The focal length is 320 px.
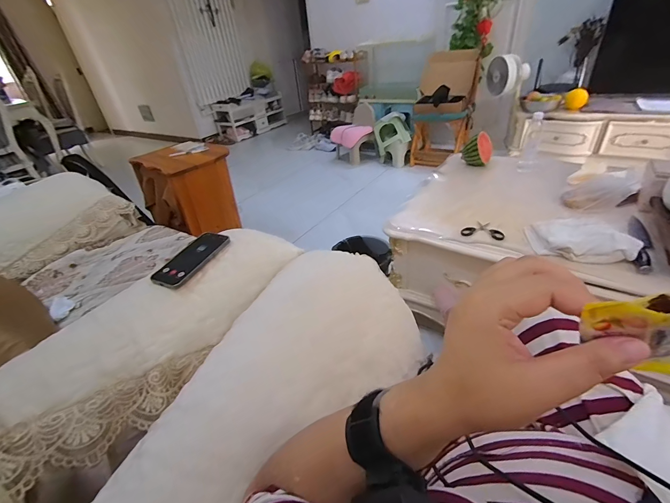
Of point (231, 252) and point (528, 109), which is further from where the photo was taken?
point (528, 109)

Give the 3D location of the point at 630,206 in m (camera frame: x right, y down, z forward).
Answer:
(0.955, -0.146, 1.029)

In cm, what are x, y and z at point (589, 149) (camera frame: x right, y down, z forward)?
(181.2, -72.5, 226.8)

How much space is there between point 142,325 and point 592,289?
101.3 centimetres

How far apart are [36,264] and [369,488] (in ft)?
4.387

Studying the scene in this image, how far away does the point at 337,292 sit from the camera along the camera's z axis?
0.557 metres

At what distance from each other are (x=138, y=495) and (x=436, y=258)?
934 millimetres

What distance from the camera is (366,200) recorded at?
2539mm

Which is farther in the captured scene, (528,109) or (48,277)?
(528,109)

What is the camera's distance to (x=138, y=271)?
1.031 m

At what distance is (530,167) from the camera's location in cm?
131.8

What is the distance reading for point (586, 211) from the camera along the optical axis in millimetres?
1021

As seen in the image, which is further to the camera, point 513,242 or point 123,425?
point 513,242

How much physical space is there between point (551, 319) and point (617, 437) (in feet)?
0.642

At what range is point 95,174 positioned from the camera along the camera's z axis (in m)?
1.810

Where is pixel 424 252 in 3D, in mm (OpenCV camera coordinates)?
(299, 3, 1068)

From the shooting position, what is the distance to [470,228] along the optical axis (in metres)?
0.981

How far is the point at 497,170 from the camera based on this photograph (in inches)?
54.46

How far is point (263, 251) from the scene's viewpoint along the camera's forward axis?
2.163ft

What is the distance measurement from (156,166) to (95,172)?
2.379 feet

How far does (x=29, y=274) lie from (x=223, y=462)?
1.166 m

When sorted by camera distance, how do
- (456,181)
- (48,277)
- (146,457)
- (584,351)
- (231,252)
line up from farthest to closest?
(456,181) > (48,277) > (231,252) > (146,457) > (584,351)

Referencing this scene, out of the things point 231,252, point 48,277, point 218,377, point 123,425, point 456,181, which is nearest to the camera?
point 218,377
